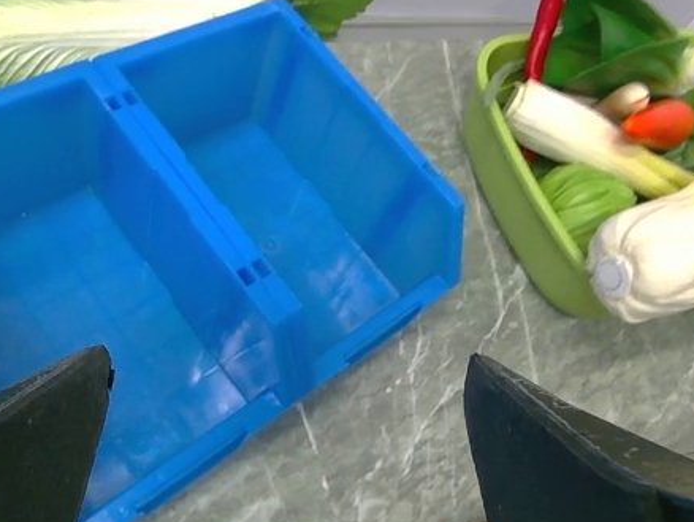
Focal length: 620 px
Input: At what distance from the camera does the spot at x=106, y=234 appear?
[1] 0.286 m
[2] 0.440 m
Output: [2] 0.440 m
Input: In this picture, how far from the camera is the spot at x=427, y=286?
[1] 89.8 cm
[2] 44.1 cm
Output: [2] 44.1 cm
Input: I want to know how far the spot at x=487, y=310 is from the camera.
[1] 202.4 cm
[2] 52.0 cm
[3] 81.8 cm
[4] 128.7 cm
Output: [2] 52.0 cm
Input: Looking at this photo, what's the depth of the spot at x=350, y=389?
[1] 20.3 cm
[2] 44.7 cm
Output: [2] 44.7 cm
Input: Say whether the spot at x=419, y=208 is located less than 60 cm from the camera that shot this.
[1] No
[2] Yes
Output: [2] Yes
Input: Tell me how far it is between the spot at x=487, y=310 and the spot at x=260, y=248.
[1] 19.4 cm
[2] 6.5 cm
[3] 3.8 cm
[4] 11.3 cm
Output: [1] 19.4 cm
